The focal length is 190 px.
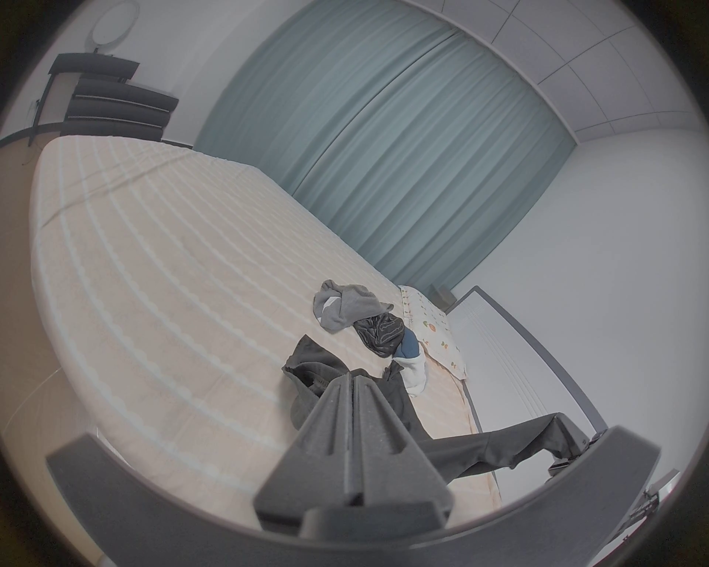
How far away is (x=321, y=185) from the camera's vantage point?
1557 millimetres

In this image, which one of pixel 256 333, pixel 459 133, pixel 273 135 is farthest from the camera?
pixel 273 135

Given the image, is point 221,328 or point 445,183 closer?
point 221,328

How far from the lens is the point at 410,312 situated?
1.068 meters

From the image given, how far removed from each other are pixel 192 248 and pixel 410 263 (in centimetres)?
163.0

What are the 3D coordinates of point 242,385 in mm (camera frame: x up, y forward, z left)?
(-171, 266, 185)

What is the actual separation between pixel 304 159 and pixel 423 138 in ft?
3.431

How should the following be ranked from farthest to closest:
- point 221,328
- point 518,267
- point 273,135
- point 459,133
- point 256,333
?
point 273,135 → point 459,133 → point 518,267 → point 256,333 → point 221,328

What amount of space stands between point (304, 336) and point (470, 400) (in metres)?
0.880

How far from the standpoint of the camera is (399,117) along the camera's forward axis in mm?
1263

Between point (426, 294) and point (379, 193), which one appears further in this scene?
point (426, 294)

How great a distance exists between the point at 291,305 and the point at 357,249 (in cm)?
126.8

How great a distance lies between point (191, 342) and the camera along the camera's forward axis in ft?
0.820

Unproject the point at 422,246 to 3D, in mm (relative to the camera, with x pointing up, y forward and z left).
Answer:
(325, 1611, -606)

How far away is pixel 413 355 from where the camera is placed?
1.891 feet

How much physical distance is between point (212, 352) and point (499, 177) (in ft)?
6.923

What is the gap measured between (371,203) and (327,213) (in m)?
0.395

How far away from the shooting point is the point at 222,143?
153.2cm

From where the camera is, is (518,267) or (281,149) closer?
(518,267)

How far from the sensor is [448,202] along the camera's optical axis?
1.452m

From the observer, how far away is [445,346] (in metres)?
0.889

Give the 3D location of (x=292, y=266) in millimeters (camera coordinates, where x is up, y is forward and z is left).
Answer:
(56, 643, 213)

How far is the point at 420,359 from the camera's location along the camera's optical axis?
0.558 metres
